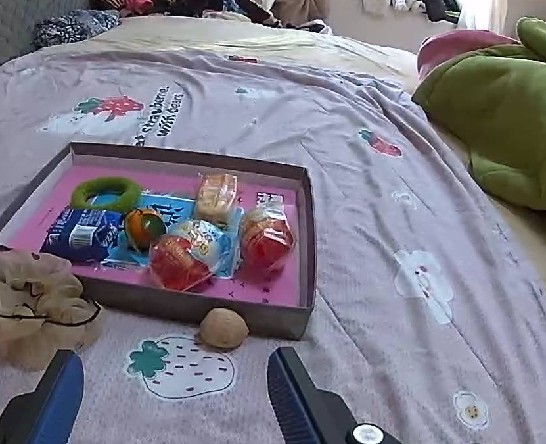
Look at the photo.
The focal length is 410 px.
> Is it the surface at (156, 153) or the surface at (48, 294) that's closer to the camera?
The surface at (48, 294) is the nearer one.
> Is it the surface at (138, 298) or the surface at (362, 93) that's closer to the camera?
The surface at (138, 298) is the nearer one.
> Is it the surface at (94, 251) or the surface at (309, 66) that's closer to the camera?
The surface at (94, 251) is the nearer one.
> Find the real distance, not the image one, between the surface at (156, 153) and the surface at (362, 93).
Looks like 52.0 cm.
> How much distance separates the camera from the surface at (246, 187)?
The depth is 47.6 cm.
